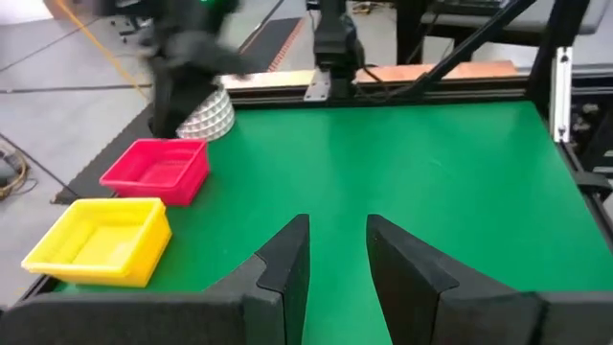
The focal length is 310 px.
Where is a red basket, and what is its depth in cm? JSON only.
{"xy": [160, 169], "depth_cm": 58.9}
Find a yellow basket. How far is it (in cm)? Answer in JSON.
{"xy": [101, 247], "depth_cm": 46.9}
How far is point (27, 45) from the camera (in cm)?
434.2
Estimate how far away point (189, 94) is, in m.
0.284
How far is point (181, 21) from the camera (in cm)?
26.3
